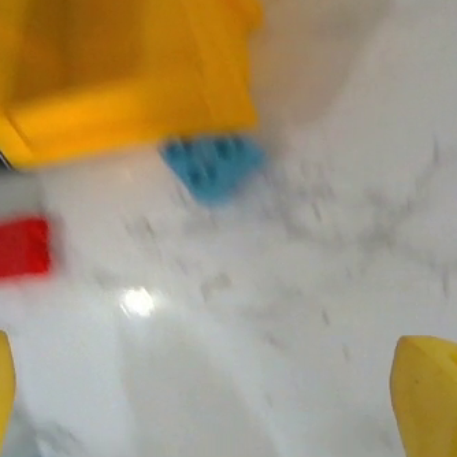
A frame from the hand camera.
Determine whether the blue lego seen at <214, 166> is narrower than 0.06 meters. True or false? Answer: true
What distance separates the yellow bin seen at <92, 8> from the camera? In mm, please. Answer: In camera coordinates, the yellow bin seen at <92, 8> has a depth of 282 millimeters.
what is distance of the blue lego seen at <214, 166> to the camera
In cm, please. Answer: Measured from the camera, the blue lego seen at <214, 166> is 22.0 centimeters away.
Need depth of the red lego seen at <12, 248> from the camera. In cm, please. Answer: The z-distance from the camera to the red lego seen at <12, 248> is 26.4 centimeters.
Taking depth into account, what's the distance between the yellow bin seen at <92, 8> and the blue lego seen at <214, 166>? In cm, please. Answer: The distance separating the yellow bin seen at <92, 8> and the blue lego seen at <214, 166> is roughly 11.9 centimeters.
